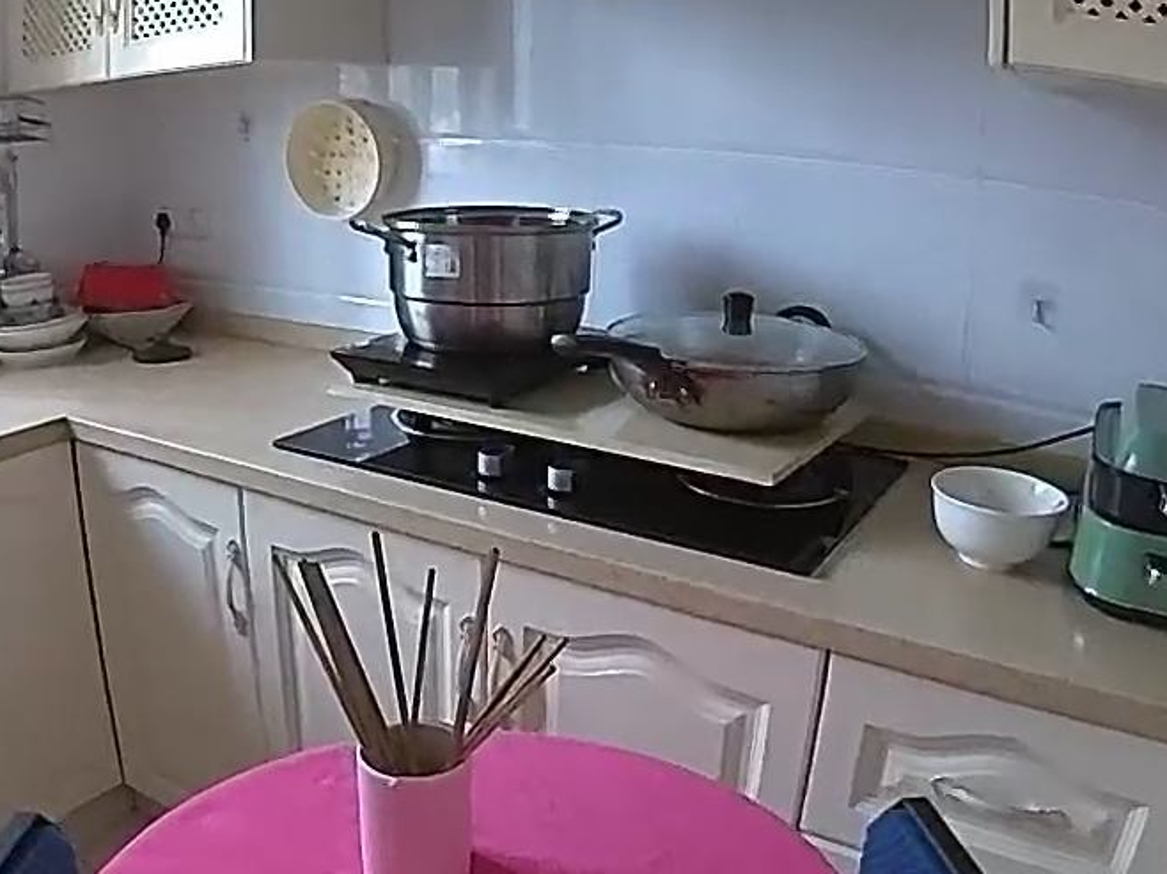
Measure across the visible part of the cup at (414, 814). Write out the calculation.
Actual size: about 7.8 cm
Edge pixels: (358, 816), (470, 813)
Size in pixels = sqrt((470 - 358)^2 + (816 - 813)^2) = 112 px
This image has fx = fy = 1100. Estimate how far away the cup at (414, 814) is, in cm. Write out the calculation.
Distance = focal length * actual size / size in pixels = 1100 * 7.8 / 112 = 76.6 cm
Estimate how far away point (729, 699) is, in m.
1.106
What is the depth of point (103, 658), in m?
1.839
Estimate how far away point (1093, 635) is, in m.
0.946
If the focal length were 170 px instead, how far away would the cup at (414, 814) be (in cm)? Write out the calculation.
Distance = focal length * actual size / size in pixels = 170 * 7.8 / 112 = 11.8 cm
